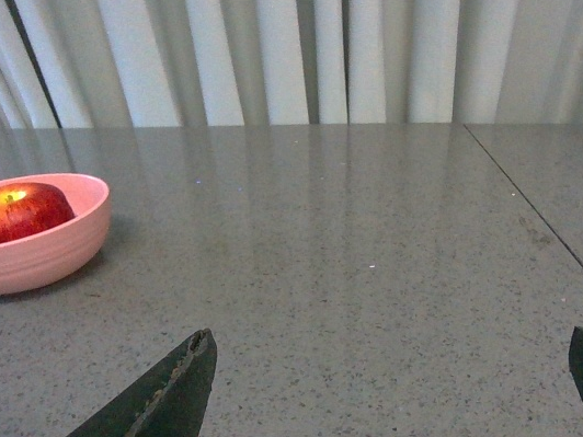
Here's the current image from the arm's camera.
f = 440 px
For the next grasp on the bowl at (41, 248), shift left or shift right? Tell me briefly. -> left
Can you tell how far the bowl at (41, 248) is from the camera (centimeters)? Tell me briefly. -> Maybe 28.6 centimeters.
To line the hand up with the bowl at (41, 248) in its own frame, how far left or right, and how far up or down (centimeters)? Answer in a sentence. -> Move 20.9 centimeters to the left and 7.8 centimeters down.
